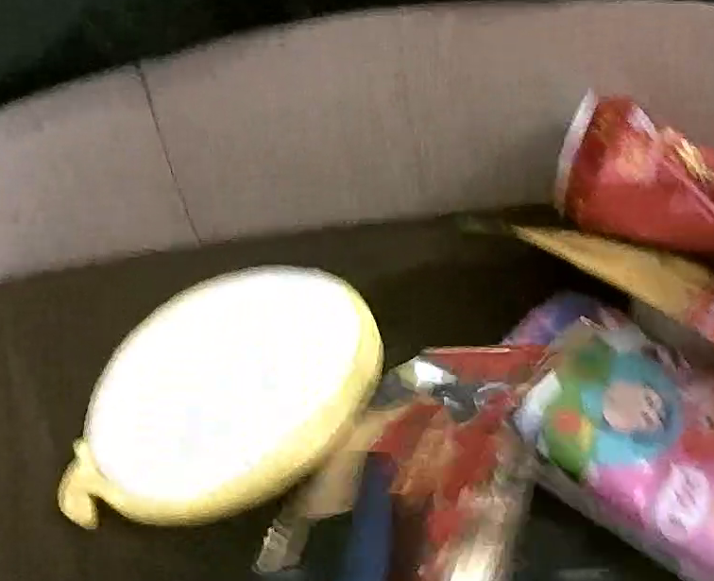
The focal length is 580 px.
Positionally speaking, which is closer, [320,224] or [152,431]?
[152,431]

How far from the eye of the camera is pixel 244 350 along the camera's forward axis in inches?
7.13

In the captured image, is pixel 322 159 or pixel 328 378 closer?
pixel 328 378

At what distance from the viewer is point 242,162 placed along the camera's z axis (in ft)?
0.853

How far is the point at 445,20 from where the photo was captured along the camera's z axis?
0.212 metres

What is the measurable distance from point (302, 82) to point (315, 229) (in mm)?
69

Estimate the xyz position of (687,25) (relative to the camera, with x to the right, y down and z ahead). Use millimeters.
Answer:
(133, -113, 195)

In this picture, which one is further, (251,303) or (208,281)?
(208,281)

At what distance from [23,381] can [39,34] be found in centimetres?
14.9

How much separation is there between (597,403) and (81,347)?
8.12 inches

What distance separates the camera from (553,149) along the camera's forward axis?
0.785 ft

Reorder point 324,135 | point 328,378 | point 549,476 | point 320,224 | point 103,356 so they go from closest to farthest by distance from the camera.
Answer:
point 549,476 → point 328,378 → point 103,356 → point 324,135 → point 320,224

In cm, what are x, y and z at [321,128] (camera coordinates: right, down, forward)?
(-1.6, -7.0, 24.6)

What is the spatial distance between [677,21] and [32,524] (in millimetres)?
308

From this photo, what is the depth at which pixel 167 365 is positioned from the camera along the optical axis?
19.0 centimetres

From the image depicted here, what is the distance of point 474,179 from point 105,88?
17.6 centimetres

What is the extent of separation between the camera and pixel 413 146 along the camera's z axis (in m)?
0.247

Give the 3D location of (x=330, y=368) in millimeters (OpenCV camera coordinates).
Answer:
(-8, 21, 159)

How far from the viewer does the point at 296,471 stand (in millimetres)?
144

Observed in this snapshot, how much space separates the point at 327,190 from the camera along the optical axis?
264mm

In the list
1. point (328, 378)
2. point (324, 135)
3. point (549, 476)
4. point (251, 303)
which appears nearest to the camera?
point (549, 476)

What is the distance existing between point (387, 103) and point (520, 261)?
0.283 feet

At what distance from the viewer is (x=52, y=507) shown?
169 mm
